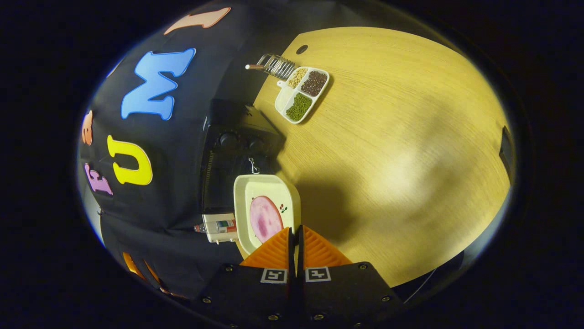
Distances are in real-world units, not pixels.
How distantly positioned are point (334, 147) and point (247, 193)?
0.174m

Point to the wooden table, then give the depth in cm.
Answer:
(388,137), 17.5 cm

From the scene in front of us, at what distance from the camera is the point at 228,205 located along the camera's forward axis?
0.466 m

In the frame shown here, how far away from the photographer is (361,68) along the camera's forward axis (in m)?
0.192

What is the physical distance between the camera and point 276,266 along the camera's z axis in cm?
7.4

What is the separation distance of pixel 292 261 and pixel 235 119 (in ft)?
1.030

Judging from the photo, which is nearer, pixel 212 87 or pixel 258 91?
pixel 212 87

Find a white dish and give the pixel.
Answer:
(242,201)

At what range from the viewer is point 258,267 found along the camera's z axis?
0.071 metres

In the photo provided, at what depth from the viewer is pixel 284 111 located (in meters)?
0.345

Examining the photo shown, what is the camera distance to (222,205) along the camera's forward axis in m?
0.444

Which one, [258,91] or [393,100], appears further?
[258,91]

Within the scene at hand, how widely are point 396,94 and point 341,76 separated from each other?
0.416 ft

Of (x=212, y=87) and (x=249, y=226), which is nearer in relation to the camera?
(x=249, y=226)

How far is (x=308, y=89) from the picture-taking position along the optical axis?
0.927 feet

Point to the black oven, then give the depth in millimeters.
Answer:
[227,155], 307 millimeters

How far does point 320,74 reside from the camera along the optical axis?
0.837 feet

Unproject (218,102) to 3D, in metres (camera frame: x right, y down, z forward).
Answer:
(-0.222, -0.222, 0.354)

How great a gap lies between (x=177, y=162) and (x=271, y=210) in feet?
2.021

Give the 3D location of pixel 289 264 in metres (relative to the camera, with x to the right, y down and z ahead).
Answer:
(-0.003, 0.072, 0.076)
